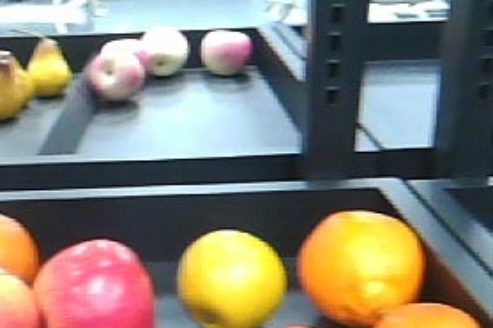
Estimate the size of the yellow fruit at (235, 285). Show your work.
Actual size ≈ 8.4 cm
Edge pixels: (197, 238), (264, 322)
Size in pixels = √((264 - 197)² + (322 - 238)²) = 107 px
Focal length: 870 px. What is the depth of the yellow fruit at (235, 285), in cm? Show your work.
Distance from the camera = focal length × actual size / size in pixels = 870 × 8.4 / 107 = 68.3 cm
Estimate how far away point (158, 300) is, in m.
0.766
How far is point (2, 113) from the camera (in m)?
1.262
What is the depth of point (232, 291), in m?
0.663
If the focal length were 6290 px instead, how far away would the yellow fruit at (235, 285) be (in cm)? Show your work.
Distance from the camera = focal length × actual size / size in pixels = 6290 × 8.4 / 107 = 493.8 cm
